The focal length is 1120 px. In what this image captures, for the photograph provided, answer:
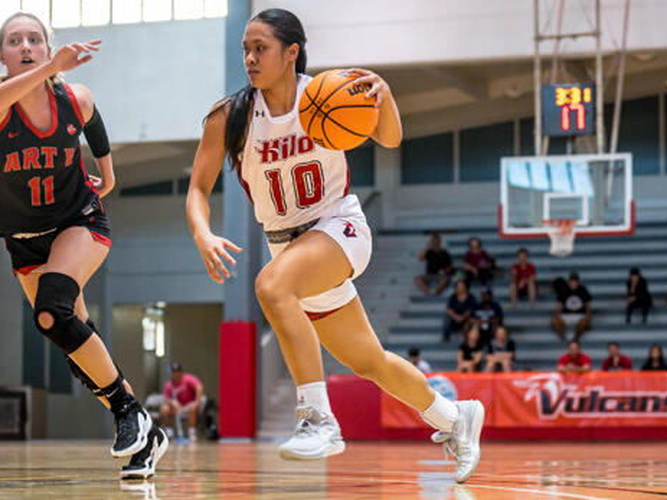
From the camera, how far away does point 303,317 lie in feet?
13.1

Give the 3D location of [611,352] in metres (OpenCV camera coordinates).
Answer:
(3.81, 1.40, 15.54)

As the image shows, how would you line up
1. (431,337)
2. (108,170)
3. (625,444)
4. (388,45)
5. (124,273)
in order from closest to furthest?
(108,170) → (625,444) → (388,45) → (431,337) → (124,273)

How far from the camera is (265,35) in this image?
4.24m

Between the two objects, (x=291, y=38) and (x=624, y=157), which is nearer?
(x=291, y=38)

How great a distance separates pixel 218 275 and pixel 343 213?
684 millimetres

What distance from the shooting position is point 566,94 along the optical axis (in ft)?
47.2

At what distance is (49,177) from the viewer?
4521mm

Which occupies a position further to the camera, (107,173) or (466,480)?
(107,173)

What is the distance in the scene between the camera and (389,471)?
18.4 ft

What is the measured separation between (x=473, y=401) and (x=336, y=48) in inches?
472

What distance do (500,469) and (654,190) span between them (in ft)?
58.3

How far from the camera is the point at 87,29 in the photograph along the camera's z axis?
1779cm

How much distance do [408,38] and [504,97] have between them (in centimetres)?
629

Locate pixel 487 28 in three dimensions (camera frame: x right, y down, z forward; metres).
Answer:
(2.16, -3.11, 15.81)

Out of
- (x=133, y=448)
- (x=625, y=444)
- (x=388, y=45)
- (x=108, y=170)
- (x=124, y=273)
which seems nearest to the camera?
(x=133, y=448)

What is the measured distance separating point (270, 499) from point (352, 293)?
110 centimetres

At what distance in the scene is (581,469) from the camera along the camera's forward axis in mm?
6041

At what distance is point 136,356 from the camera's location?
26.0m

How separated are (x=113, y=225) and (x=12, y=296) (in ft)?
11.7

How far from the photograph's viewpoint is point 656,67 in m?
20.5

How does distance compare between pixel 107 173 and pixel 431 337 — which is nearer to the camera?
pixel 107 173

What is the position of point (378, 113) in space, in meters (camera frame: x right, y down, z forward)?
(0.16, -0.50, 4.11)
